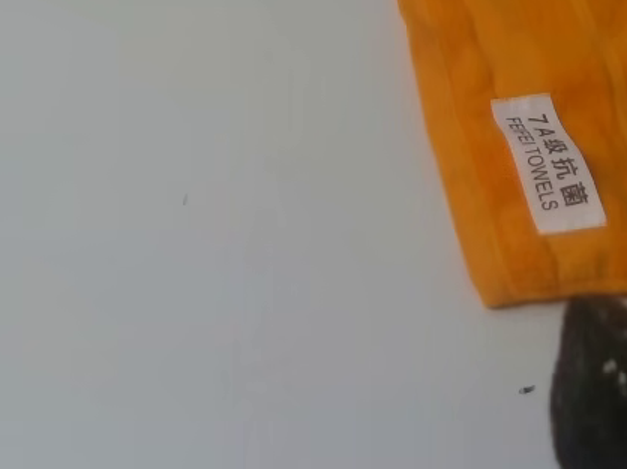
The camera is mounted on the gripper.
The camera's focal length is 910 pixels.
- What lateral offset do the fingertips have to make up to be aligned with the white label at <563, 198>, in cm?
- 15.7 centimeters right
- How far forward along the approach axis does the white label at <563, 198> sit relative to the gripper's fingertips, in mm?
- 276 millimeters
